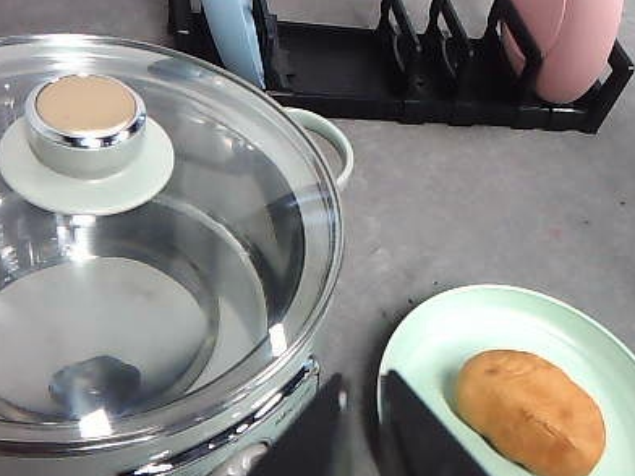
The breadth of the potato at <543, 423> is about 0.063 metres.
The estimated length of the potato at <543, 423> is 0.093 metres.
From the lens, the potato at <543, 423> is about 0.435 metres away.
